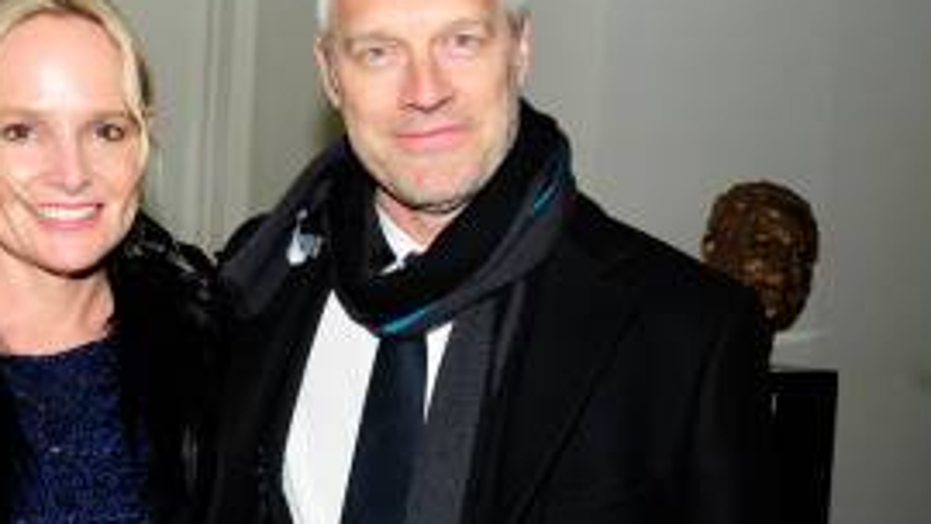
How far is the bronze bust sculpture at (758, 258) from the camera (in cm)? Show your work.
Edge pixels: (772, 180), (772, 334)
Real size: about 36.7 cm
Apparent size = 334 - 180 = 154 px
Focal length: about 1710 px
Depth = focal length * real size / apparent size = 1710 * 36.7 / 154 = 407.5 cm
